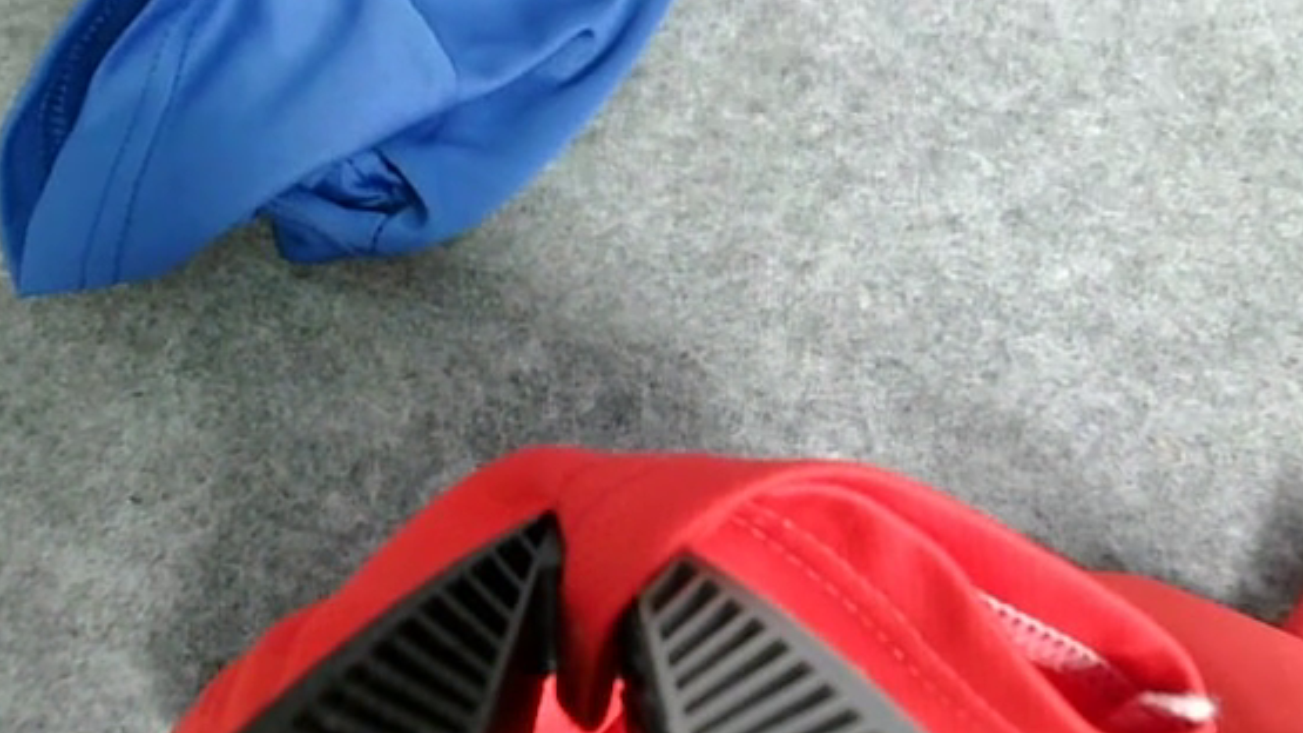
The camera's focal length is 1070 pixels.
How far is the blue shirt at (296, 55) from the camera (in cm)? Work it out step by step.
True span: about 13.1 cm
Edges: (43, 55), (639, 55)
Apparent span = 639 - 43 = 596 px
Depth = focal length * true span / apparent span = 1070 * 13.1 / 596 = 23.5 cm
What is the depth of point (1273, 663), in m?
0.228
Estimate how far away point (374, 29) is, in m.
0.241
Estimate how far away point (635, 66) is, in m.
0.269
